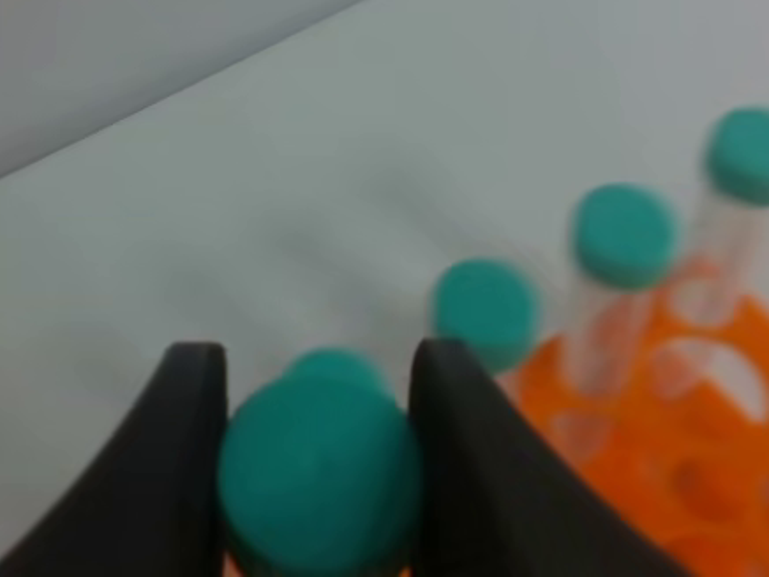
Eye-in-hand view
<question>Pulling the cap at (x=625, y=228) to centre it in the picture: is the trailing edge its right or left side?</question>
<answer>Right</answer>
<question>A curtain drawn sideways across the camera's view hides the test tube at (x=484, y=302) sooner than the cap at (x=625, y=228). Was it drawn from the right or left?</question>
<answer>Left</answer>
